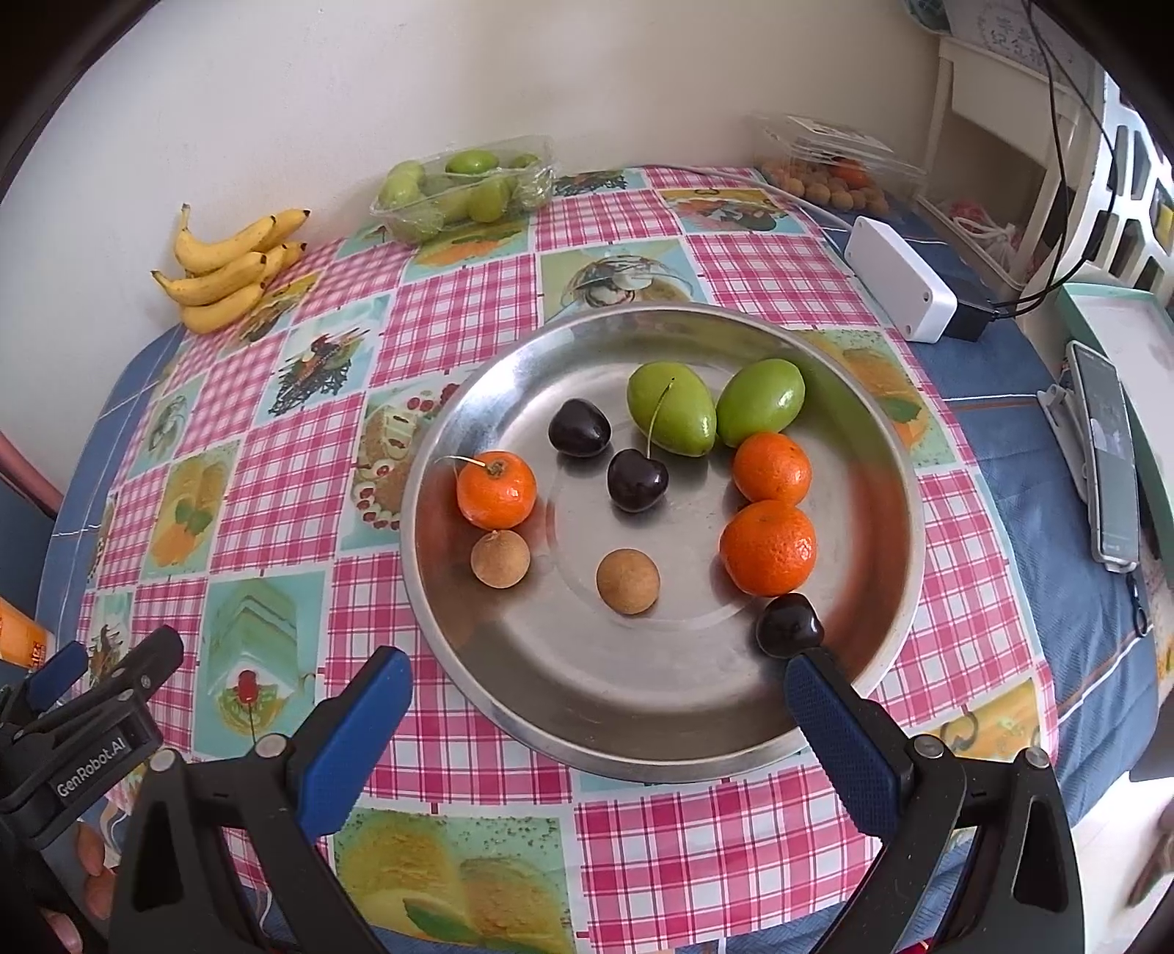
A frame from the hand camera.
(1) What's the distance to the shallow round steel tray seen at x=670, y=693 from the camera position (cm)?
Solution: roughly 17.5 centimetres
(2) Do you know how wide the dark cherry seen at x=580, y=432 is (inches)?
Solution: roughly 1.2 inches
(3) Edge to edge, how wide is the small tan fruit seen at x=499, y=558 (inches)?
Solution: roughly 1.1 inches
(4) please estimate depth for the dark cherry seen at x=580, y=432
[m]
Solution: roughly 0.218 metres
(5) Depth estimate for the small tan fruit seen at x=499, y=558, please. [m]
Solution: roughly 0.191 metres
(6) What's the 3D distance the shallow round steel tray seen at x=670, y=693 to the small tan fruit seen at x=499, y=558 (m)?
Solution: roughly 0.093 metres
